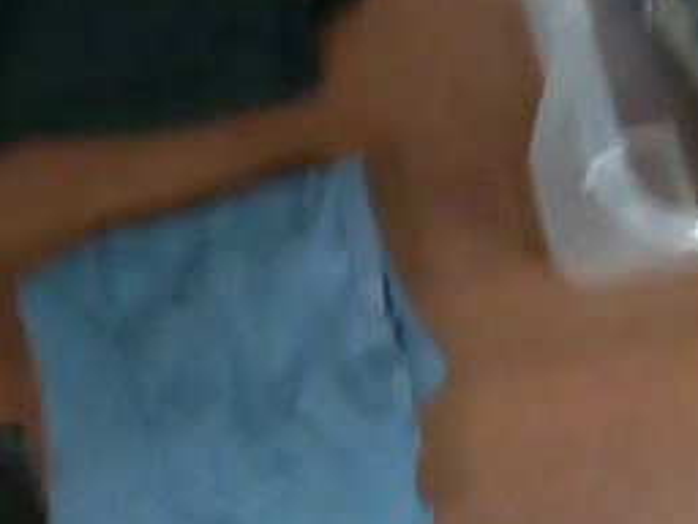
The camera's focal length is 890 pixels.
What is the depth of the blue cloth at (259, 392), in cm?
34.7
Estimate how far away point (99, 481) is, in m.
0.309
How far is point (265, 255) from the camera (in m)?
0.365
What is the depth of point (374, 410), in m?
0.344
